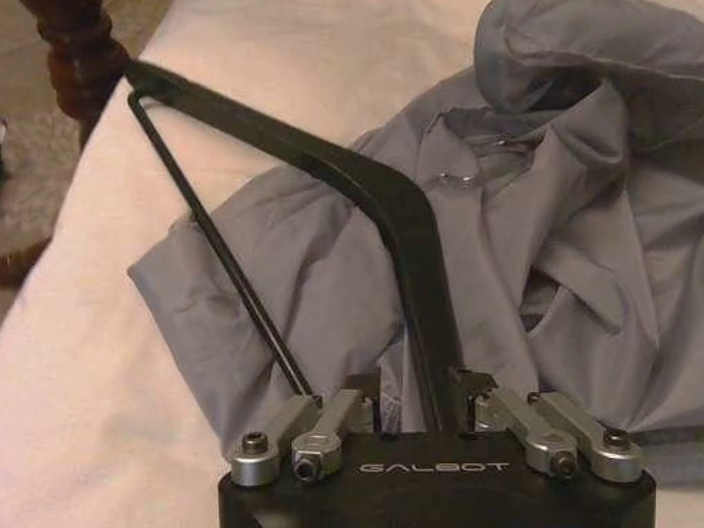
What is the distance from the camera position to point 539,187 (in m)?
0.330

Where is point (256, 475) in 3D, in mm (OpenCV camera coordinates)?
(-22, 49, 129)

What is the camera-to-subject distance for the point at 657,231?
0.343 meters

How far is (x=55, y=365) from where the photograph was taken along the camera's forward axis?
27.9cm

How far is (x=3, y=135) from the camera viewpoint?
127.4 centimetres

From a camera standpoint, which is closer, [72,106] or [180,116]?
[180,116]

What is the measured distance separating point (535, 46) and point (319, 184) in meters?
0.171

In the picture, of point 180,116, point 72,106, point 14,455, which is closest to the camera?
point 14,455

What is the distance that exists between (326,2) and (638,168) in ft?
1.083

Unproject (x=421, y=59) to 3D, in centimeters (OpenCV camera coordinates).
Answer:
(6.2, -18.2, 47.9)

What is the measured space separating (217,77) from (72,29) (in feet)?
1.031

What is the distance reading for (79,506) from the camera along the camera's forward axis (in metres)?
0.240

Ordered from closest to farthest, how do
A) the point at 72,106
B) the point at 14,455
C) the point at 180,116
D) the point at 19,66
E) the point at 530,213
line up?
the point at 14,455 → the point at 530,213 → the point at 180,116 → the point at 72,106 → the point at 19,66

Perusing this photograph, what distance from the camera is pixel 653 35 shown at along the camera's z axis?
33.8 centimetres

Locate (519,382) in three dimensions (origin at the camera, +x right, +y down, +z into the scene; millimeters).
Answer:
(81, 58, 259)

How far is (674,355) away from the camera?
0.907 ft

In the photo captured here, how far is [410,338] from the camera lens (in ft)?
0.882

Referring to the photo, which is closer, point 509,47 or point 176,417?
point 176,417

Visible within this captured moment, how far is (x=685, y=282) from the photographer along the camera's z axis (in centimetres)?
31.6

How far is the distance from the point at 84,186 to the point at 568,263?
30.6 centimetres

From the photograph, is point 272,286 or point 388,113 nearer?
point 272,286

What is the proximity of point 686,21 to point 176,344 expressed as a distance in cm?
37.0

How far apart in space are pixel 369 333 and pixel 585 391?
0.115 metres
